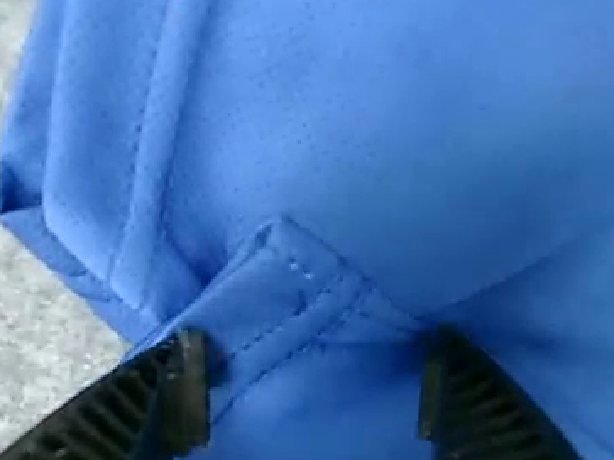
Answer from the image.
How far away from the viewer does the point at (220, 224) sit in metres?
0.123

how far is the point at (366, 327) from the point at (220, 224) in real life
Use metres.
0.029

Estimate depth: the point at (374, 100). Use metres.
0.116

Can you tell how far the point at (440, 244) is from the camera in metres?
0.122

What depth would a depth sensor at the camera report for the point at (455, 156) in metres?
0.117

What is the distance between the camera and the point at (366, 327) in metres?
0.127

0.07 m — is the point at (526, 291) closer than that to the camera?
no

